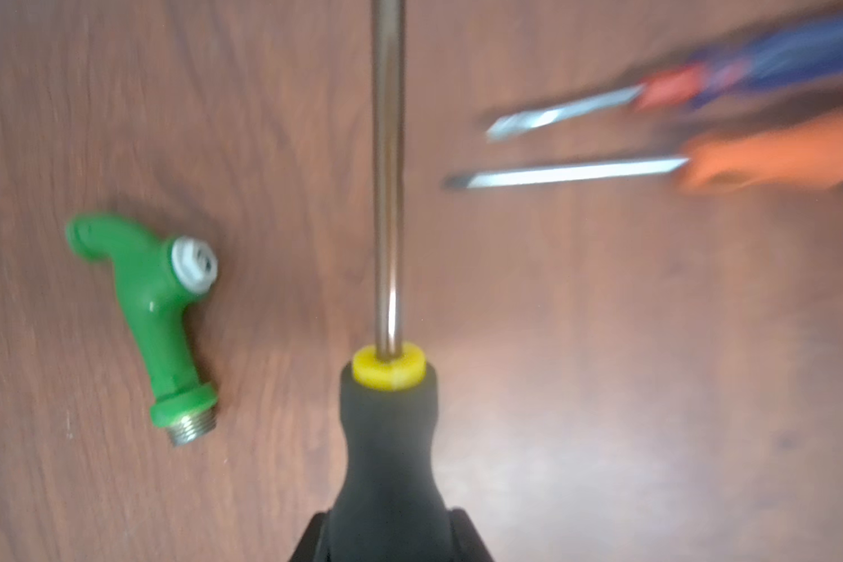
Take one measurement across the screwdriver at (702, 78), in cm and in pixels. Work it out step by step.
Real size ≈ 2.1 cm
Opposite edges: (697, 54), (708, 101)
Size in the image = √((708 - 697)² + (101 - 54)²) = 48 px
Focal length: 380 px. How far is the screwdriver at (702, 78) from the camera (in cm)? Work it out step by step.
Depth = focal length × real size / size in the image = 380 × 2.1 / 48 = 16.6 cm
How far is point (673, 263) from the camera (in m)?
0.176
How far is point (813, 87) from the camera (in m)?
0.168
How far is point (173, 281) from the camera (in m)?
0.165
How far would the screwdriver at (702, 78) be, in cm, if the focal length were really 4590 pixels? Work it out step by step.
Depth = focal length × real size / size in the image = 4590 × 2.1 / 48 = 200.8 cm
